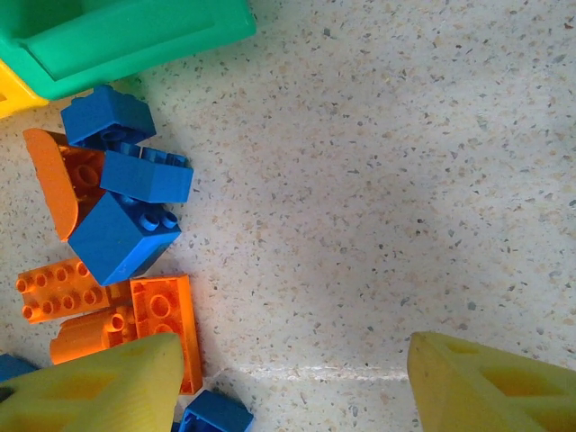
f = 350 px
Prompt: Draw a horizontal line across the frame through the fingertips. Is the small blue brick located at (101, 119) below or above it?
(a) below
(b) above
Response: (b)

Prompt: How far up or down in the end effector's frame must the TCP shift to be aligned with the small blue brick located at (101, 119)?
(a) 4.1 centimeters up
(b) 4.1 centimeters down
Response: (a)

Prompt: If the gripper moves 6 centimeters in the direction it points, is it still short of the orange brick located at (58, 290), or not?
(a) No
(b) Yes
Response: (b)

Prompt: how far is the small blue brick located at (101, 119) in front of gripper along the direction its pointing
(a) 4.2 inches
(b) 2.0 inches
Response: (a)

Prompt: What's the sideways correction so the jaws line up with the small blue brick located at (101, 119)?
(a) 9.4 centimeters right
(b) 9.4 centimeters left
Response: (b)

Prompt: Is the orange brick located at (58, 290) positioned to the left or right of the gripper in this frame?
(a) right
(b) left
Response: (b)

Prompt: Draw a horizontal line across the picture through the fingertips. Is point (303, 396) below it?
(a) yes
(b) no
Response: (a)

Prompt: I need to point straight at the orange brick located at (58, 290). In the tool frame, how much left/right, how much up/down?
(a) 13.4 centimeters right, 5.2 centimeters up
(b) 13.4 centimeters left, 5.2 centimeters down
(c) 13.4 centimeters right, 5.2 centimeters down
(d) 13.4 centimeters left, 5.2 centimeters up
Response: (b)

